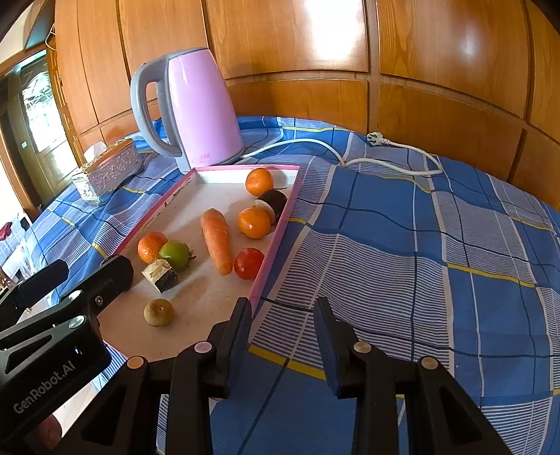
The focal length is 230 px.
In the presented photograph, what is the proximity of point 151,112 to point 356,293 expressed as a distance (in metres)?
0.83

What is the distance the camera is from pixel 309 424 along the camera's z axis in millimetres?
113

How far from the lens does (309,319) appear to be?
0.591 feet

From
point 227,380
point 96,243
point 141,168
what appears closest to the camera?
point 227,380

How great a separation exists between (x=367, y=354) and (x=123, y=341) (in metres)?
0.22

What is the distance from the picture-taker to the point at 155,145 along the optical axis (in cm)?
32.6

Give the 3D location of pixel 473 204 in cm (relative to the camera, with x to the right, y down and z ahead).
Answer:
(32.1, -4.4, 28.0)

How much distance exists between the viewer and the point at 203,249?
25.3 cm

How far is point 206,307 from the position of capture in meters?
0.19

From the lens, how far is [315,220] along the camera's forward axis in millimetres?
278

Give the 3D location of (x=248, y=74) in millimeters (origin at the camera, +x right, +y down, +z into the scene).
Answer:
(-77, -374, 464)

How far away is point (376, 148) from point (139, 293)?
1.551ft

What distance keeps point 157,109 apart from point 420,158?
776 mm

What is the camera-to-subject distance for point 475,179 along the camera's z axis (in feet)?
1.08

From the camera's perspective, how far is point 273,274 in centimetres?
21.9

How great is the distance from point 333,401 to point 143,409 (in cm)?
13.3

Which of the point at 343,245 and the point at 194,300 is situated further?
the point at 343,245

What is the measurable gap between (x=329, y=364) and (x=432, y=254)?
0.711 feet

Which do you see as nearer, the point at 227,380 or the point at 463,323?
the point at 227,380

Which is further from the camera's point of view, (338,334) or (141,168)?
(141,168)

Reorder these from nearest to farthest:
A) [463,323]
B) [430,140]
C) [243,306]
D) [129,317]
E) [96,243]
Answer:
1. [243,306]
2. [463,323]
3. [129,317]
4. [96,243]
5. [430,140]

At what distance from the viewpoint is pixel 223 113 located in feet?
1.21

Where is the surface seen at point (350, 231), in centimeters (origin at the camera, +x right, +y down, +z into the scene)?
(8.2, 0.4, 25.9)
